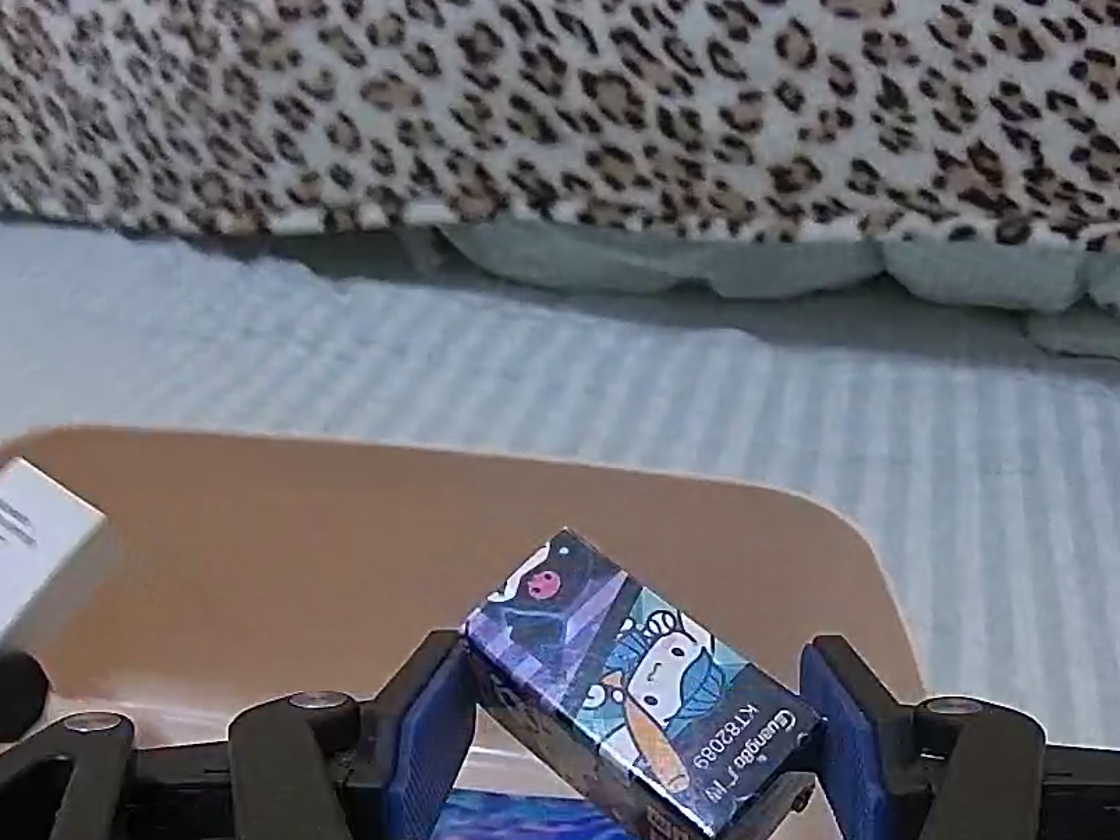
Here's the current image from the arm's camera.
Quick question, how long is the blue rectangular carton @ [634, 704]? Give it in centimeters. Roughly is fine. About 5 cm
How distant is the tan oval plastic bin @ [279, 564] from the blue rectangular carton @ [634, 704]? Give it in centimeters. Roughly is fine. About 25 cm
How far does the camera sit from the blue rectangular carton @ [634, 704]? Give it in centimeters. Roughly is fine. About 12 cm
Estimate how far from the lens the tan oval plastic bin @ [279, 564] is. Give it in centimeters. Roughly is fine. About 34 cm
